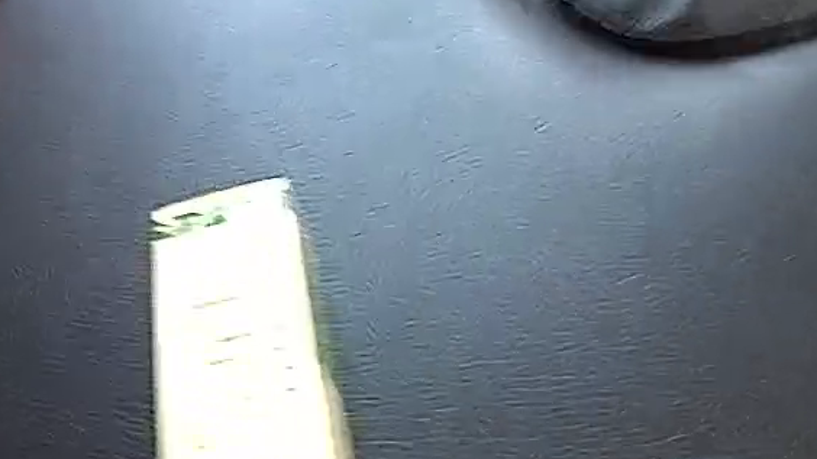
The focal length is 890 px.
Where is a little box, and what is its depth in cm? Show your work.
Pixel: (246, 371)
Opposite edges: (153, 388), (322, 356)
Size in pixels = sqrt((322 - 153)^2 + (388 - 356)^2) = 172 px
Actual size ≈ 3.3 cm
Distance = focal length * actual size / size in pixels = 890 * 3.3 / 172 = 17.1 cm
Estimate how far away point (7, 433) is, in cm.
21.0
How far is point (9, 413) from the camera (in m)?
0.214
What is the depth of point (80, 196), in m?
0.255
